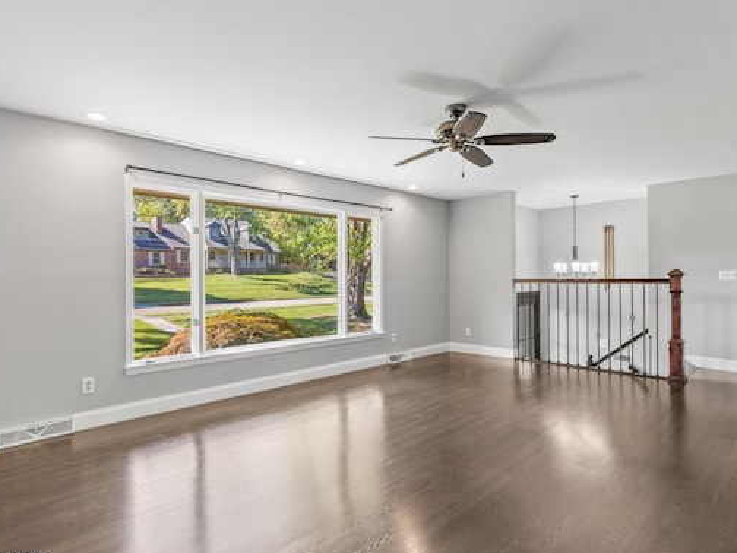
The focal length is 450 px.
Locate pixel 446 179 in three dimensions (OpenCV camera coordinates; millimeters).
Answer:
(1045, -1294, 5964)

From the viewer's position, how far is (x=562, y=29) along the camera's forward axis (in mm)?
2354

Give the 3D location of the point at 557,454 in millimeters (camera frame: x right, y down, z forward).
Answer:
(1351, 1265, 3172)

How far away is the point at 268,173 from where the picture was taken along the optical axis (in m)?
5.20

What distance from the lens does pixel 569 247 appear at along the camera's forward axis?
29.1ft

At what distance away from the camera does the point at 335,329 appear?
6056 millimetres

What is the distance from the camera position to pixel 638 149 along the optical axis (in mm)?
4608

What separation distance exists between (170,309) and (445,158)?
3269 millimetres

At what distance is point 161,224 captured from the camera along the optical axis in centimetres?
446

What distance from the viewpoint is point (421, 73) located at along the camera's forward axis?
2927mm

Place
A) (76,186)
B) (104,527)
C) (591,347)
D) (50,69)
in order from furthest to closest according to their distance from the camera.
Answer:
(591,347)
(76,186)
(50,69)
(104,527)

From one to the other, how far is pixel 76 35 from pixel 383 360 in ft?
16.5

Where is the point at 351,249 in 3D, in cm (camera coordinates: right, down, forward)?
(-23, -38, 633)

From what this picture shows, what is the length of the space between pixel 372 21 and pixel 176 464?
3042 millimetres

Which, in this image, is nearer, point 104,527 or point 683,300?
point 104,527

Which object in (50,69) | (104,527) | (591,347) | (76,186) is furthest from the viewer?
(591,347)

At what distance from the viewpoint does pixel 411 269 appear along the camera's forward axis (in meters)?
6.94

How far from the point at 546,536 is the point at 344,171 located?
4431 mm

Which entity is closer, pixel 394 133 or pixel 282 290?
pixel 394 133

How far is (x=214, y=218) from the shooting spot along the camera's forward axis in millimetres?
4840

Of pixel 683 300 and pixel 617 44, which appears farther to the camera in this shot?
pixel 683 300

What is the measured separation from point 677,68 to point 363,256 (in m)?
4.33

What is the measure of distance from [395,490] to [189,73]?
2.92 m
